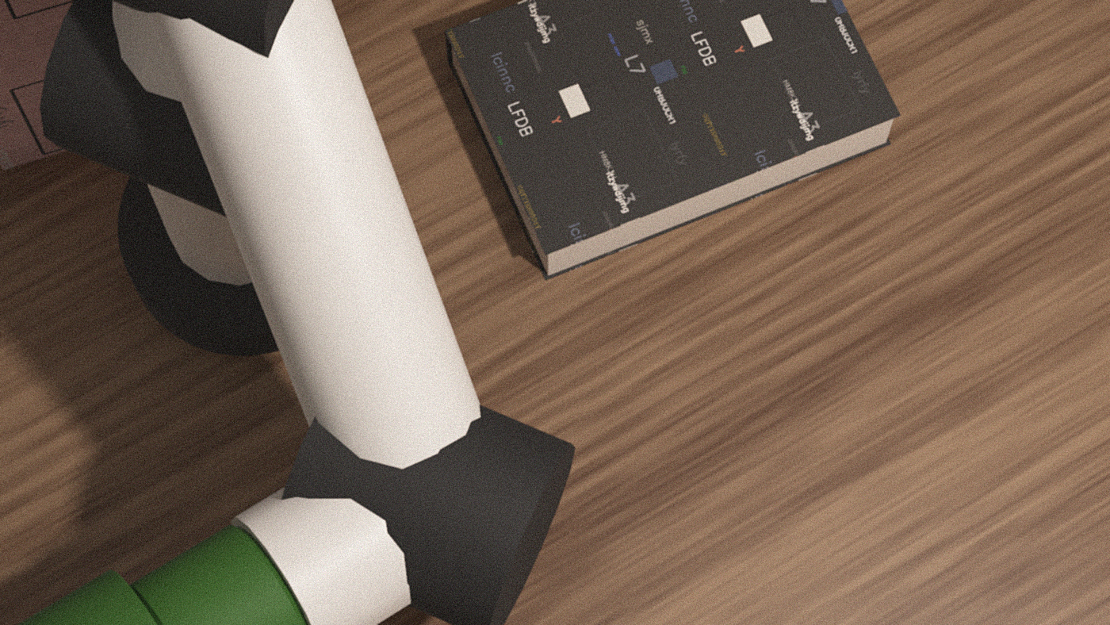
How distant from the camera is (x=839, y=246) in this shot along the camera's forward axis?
3.611 feet

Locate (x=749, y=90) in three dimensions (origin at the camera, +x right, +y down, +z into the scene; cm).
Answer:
(9.0, -10.2, 108.9)

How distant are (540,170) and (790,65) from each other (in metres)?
0.127

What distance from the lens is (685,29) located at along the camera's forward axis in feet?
3.608

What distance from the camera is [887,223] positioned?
1.104 metres

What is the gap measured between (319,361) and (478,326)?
8.09 inches

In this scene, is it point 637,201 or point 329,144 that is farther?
point 637,201

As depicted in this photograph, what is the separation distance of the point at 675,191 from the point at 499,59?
0.104 meters

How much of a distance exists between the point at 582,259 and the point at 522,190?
0.046 metres

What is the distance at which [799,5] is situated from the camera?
1.104 meters

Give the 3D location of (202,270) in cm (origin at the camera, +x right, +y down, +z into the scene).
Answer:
(-15.6, -1.9, 104.7)

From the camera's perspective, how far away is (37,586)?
1.046 m

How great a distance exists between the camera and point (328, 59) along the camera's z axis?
0.864 metres

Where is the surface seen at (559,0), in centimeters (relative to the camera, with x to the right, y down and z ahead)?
(0.2, -14.5, 110.5)

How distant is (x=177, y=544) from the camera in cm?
105.3

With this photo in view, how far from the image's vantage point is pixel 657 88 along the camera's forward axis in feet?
3.575

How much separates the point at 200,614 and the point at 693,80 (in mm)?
363

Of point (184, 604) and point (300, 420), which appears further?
point (300, 420)

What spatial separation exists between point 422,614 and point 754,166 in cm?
25.1

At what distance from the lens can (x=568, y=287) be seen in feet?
3.587

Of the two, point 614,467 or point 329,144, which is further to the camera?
point 614,467
